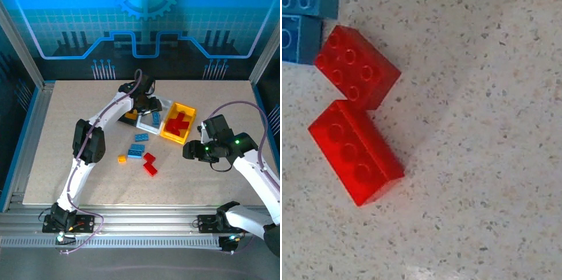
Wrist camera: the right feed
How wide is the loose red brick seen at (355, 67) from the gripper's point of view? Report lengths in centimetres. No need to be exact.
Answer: 3 centimetres
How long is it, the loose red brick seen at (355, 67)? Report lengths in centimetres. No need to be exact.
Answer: 5 centimetres
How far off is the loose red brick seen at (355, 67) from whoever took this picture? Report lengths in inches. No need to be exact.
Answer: 11 inches
